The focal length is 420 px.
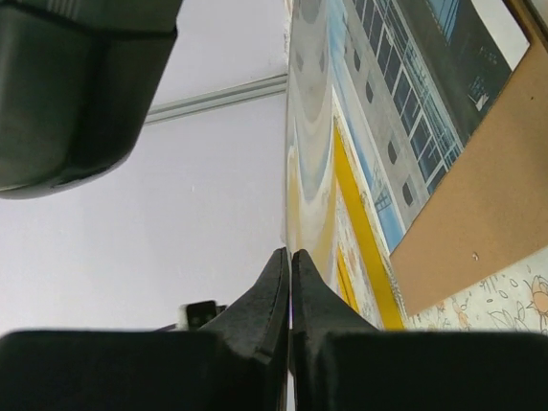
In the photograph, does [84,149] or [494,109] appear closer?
[84,149]

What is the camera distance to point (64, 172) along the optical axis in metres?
0.079

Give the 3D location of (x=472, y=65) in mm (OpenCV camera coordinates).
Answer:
(89, -63, 180)

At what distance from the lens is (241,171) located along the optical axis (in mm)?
941

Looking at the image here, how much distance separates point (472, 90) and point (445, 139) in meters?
0.045

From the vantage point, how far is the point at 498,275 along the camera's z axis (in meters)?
0.213

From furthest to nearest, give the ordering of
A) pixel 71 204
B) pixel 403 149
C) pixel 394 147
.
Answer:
pixel 71 204, pixel 394 147, pixel 403 149

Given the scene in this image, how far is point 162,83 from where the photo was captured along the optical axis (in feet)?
2.917

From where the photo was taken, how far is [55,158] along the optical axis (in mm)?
75

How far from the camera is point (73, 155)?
3.02 inches

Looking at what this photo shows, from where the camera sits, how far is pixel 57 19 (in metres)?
0.061

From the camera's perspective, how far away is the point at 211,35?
786 millimetres

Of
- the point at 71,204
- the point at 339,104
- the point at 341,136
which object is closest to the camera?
the point at 339,104

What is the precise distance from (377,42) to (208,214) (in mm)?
673

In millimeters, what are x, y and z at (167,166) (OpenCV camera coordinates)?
(-241, -89, 954)

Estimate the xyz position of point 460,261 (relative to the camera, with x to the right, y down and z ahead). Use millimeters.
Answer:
(115, 34, 249)

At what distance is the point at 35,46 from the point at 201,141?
91.9 cm

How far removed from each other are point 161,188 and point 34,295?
13.64 inches

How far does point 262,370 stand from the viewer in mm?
45

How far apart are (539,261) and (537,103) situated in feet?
0.229

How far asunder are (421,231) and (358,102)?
0.147m

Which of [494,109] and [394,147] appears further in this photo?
[394,147]

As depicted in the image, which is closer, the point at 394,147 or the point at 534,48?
the point at 534,48
